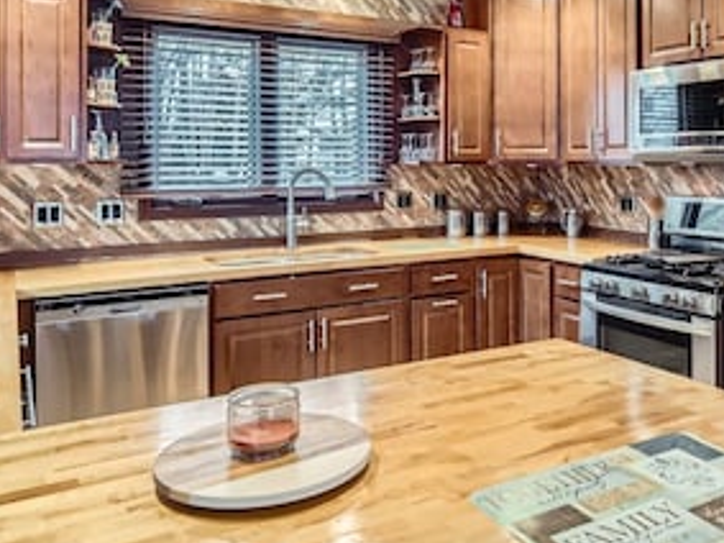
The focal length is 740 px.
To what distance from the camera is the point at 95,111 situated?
3.52m

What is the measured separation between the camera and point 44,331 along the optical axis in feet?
9.93

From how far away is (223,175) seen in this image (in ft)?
12.9

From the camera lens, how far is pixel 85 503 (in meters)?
1.13

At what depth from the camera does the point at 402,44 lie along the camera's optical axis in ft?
13.7

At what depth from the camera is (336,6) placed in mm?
3980

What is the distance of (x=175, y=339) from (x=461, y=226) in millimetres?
1814

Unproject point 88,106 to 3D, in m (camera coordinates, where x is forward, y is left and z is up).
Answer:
(3.32, 1.14, 0.73)

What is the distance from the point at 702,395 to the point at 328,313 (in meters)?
2.24

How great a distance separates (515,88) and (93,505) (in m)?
3.39

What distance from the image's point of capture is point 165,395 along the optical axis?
10.7 feet

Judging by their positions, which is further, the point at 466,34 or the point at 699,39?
the point at 466,34

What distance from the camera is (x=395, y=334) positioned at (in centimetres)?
366

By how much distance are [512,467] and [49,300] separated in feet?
7.67

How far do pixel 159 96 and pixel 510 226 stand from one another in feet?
7.12

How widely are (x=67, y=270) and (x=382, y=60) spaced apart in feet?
6.41

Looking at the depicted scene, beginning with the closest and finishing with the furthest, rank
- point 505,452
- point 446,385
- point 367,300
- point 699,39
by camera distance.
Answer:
point 505,452 < point 446,385 < point 699,39 < point 367,300

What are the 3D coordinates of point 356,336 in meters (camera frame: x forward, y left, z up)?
(3.59, 0.00, -0.29)

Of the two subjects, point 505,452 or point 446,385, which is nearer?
point 505,452

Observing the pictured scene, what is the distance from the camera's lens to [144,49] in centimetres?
365

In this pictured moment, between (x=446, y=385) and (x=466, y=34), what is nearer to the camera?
(x=446, y=385)

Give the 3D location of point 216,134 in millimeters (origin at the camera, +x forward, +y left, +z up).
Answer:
(3886, 721, 719)

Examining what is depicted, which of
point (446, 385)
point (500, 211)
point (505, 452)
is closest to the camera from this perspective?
point (505, 452)
